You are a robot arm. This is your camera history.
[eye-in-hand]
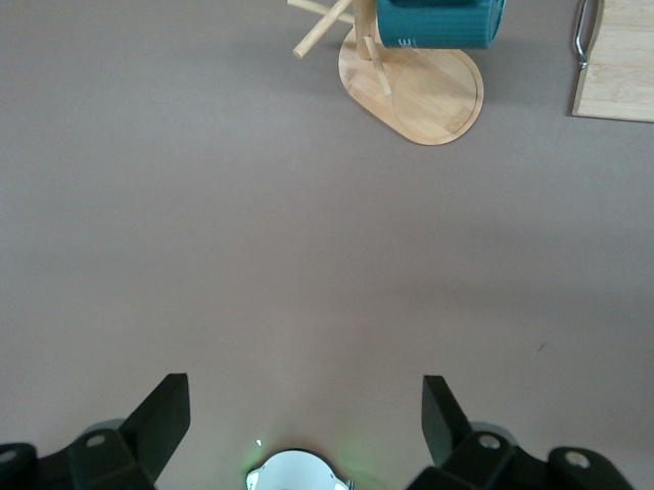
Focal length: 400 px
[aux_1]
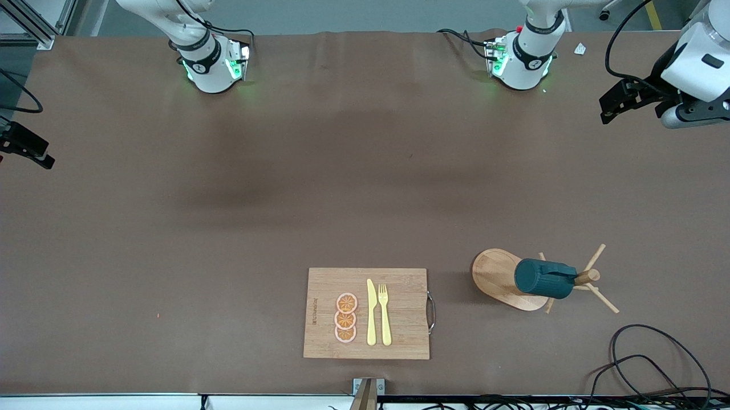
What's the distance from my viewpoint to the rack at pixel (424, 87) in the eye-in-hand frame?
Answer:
0.564 m
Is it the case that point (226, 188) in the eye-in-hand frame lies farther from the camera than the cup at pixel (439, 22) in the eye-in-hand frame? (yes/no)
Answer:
yes
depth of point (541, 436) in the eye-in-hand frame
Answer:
0.674 m
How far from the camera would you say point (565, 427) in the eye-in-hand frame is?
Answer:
0.667 m
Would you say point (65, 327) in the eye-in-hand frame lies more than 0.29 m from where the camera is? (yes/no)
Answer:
yes
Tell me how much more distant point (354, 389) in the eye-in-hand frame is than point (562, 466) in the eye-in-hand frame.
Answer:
0.592 m
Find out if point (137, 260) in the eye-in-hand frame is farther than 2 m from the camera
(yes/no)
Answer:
no
